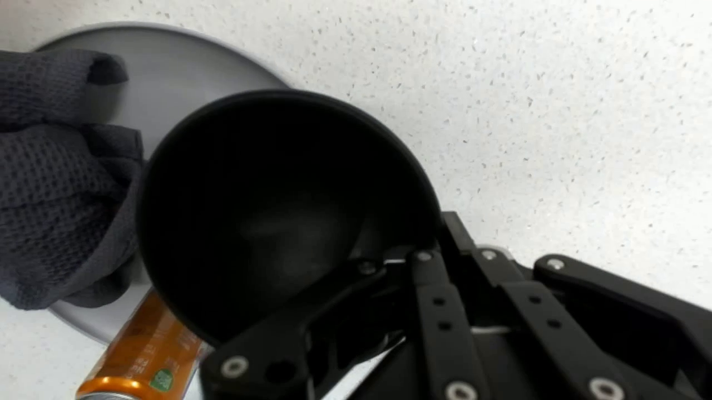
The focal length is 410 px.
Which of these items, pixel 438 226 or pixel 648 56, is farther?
pixel 648 56

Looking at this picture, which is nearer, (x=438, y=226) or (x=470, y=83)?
(x=438, y=226)

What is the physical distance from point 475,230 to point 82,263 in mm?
260

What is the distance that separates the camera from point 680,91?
0.254 m

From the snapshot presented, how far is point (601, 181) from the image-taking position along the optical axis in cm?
28.1

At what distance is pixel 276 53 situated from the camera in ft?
0.809

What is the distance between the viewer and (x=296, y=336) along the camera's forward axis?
0.094 metres

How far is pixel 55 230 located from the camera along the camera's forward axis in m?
0.224

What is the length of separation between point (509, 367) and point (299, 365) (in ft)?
0.142

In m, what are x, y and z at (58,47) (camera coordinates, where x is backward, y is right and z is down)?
(-0.233, -0.173, -0.085)

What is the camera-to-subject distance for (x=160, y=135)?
0.267 metres

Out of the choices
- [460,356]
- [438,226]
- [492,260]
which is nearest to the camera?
[460,356]

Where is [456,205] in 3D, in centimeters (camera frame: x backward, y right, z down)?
(-29.0, 6.9, 0.7)

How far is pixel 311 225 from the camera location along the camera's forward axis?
0.205m

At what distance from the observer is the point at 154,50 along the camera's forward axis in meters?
0.240

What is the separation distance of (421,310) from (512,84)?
0.205 meters

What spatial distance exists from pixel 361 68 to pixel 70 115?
17.0cm

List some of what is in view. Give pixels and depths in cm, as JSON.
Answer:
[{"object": "crumpled dark cloth", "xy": [50, 177], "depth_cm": 21.7}, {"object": "bowl", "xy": [278, 206], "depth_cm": 20.0}]
